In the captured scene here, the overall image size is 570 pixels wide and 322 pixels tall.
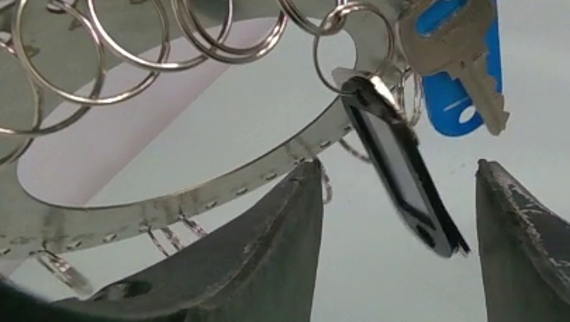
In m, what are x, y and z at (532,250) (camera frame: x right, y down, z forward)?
(0.036, 0.014, 0.086)

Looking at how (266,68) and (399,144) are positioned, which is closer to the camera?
(399,144)

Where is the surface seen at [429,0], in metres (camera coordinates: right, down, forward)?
(0.031, -0.035, 0.125)

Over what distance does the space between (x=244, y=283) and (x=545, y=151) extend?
513 millimetres

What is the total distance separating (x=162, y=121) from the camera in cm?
75.3

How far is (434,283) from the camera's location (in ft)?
1.61

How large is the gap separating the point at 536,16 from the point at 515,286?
64.1 cm

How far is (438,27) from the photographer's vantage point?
129 millimetres

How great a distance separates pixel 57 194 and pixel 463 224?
16.67 inches

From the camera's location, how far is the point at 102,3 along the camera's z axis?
3.95 inches

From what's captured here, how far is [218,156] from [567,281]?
0.62 metres

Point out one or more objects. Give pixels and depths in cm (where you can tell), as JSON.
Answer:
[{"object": "black key", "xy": [401, 169]}, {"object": "blue key", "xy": [445, 99], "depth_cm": 14.1}]

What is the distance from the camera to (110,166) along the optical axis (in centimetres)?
72.6

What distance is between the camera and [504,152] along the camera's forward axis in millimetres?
548

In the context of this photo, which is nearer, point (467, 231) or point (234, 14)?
point (234, 14)

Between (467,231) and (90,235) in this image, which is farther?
(467,231)

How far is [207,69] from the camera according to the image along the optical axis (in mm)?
774

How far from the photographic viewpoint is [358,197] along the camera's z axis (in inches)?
22.79
